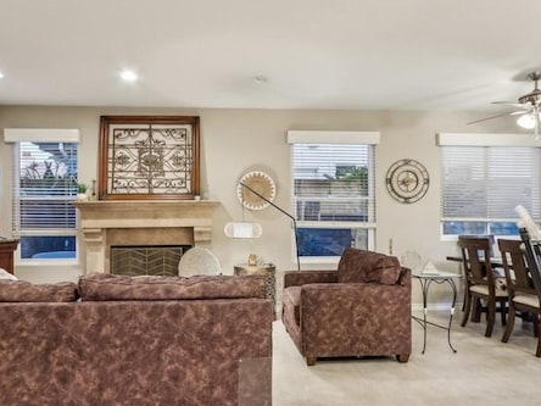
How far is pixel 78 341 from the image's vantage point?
1.72m

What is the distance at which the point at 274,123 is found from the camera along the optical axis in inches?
199

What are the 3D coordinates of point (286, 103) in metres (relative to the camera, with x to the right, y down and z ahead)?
(0.19, -1.20, 4.78)

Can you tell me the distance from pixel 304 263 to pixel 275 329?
1.14 m

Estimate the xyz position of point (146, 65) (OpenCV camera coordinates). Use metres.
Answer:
(-1.14, -1.26, 3.63)

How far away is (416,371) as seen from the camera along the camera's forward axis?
2.96 metres

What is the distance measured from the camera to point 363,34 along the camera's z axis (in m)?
3.08

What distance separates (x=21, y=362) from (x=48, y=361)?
115 millimetres

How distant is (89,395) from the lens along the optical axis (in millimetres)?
1734

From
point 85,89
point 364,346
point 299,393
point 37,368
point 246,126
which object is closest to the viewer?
point 37,368

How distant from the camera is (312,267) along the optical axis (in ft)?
16.5

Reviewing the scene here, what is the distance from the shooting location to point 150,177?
192 inches

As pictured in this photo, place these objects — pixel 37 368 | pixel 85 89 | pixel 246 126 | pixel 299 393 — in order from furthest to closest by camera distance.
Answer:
pixel 246 126
pixel 85 89
pixel 299 393
pixel 37 368

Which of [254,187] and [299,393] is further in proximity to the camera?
[254,187]

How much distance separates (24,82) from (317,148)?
337cm

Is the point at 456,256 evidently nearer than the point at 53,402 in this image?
No

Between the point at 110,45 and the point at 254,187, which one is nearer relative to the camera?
the point at 110,45

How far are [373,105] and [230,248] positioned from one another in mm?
2518

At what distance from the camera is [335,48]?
10.8 feet

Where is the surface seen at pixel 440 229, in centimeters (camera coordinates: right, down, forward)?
(222, 36, 515)

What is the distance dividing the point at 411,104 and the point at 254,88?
1.99 metres

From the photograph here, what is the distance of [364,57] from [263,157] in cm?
191

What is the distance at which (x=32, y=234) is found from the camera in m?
4.80
